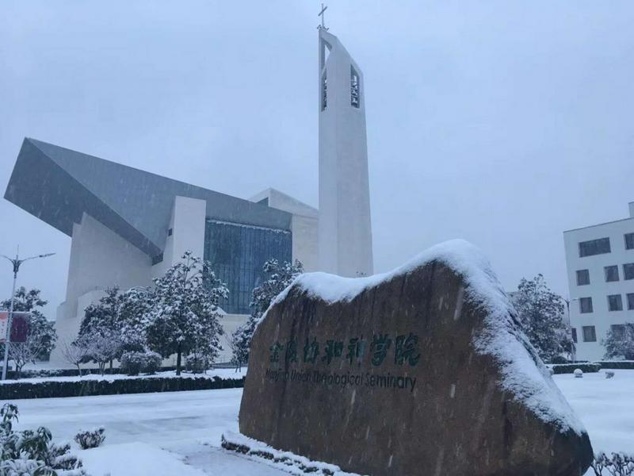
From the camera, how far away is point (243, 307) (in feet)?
174

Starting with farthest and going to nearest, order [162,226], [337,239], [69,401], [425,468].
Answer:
[162,226] → [337,239] → [69,401] → [425,468]

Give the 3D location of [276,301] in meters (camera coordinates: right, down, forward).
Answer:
(-0.71, 1.11, 9.16)

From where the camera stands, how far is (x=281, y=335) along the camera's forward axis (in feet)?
28.8

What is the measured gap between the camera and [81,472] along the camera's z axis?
19.6ft

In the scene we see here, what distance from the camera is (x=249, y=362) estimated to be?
9.59m

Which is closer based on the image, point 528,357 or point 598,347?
point 528,357

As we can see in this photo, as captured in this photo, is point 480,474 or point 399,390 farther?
point 399,390

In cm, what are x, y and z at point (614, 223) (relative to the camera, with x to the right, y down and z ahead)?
(2663, -131, 4641)

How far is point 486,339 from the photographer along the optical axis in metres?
5.19

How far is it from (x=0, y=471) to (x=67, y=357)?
3084cm

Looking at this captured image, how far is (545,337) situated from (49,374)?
105ft

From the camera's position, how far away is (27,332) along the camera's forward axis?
2994cm

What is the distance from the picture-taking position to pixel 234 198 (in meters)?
54.3

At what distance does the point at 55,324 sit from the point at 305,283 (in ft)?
200

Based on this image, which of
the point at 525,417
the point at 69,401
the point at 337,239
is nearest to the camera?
the point at 525,417

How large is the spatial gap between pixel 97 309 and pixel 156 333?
16.6 m

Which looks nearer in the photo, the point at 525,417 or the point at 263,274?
the point at 525,417

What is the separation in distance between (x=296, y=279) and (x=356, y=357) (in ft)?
7.90

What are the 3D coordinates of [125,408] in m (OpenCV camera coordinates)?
(-6.00, 5.36, 16.27)

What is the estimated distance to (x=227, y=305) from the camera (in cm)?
5225

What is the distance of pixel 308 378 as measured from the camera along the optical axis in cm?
771

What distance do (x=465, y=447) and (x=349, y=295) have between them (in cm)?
287
